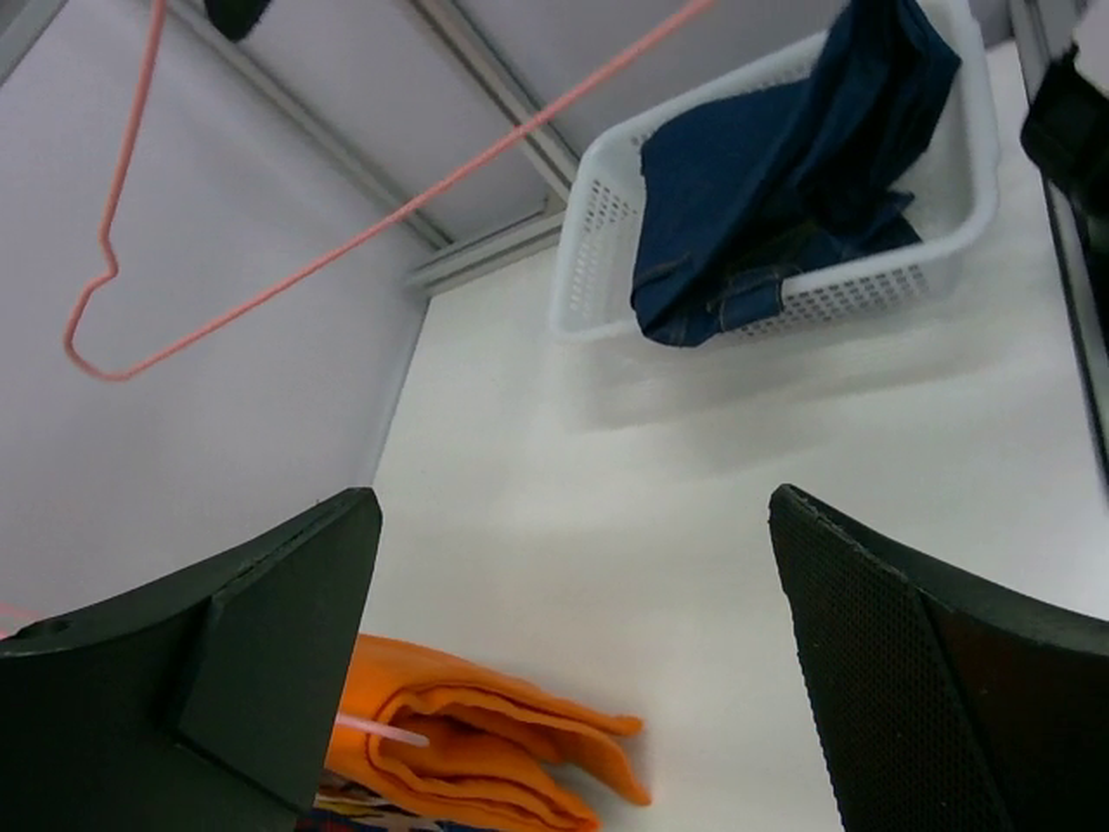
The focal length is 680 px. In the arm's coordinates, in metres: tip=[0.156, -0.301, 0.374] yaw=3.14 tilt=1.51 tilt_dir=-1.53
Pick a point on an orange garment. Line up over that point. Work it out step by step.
Orange garment: pixel (498, 706)
Spot straight below the gripper: (949, 745)
Gap right in the picture ≈ -0.158 m
Gap up in the picture ≈ 0.005 m
Picture right, in the arm's axes = (cos(yaw), sin(yaw)) = (cos(3.14), sin(3.14)) = (-1.000, 0.002)
Picture up, in the arm's axes = (-sin(yaw), cos(yaw)) = (-0.002, -1.000)
Move = gap right * picture right + gap up * picture up = -0.158 * (-1.000, 0.002) + 0.005 * (-0.002, -1.000) = (0.158, -0.005) m
Goal = tip + move = (0.156, -0.301) + (0.158, -0.005) = (0.314, -0.306) m
Distance to move = sqrt(0.158^2 + (-0.005)^2) = 0.158 m
Lined up before moving (within 0.02 m)? 0.158 >= 0.02, so no
